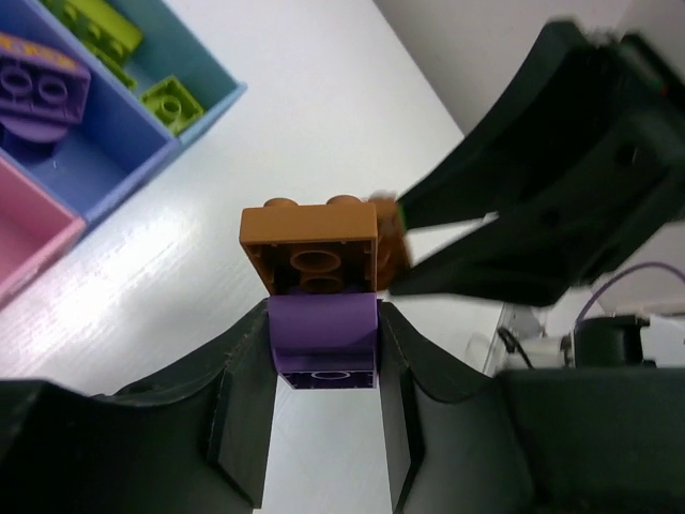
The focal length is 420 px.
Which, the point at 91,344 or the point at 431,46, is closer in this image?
the point at 91,344

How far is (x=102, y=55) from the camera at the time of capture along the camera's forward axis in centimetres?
28.4

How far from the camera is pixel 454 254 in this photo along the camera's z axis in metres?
0.184

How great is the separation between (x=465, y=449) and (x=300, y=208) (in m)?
0.065

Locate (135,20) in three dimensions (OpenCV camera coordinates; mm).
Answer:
(-148, -166, 292)

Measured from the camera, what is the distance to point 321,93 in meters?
0.452

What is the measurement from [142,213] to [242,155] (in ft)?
0.342

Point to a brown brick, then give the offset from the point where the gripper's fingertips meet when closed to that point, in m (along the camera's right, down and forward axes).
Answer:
(310,244), offset (-0.002, -0.022, -0.048)

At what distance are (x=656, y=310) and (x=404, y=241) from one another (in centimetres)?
75.4

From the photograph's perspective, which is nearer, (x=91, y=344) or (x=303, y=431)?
(x=91, y=344)

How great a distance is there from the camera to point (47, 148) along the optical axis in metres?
0.263

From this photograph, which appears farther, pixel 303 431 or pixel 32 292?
pixel 303 431

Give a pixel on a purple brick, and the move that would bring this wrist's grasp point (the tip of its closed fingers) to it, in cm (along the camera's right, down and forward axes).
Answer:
[323,337], offset (0.0, 0.5, -2.8)

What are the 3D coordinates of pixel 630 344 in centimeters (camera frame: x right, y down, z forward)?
(28.6, 8.7, 41.8)

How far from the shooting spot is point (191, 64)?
0.985 ft

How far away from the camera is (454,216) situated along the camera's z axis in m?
0.228

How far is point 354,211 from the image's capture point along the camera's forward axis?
0.319 ft

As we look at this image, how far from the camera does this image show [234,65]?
0.387 meters

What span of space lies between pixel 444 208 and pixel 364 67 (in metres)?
0.361
